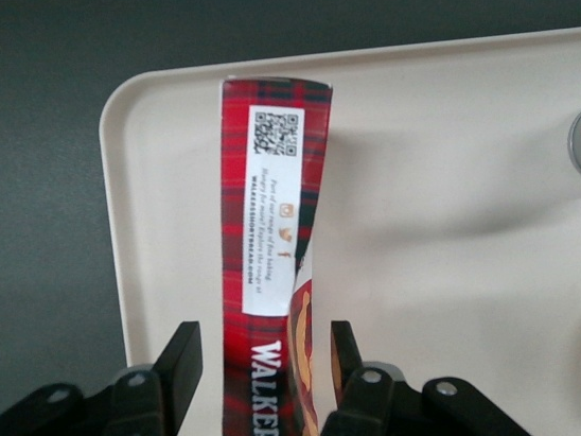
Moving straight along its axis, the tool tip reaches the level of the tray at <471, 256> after 8.9 centimeters.
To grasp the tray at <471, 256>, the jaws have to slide right.
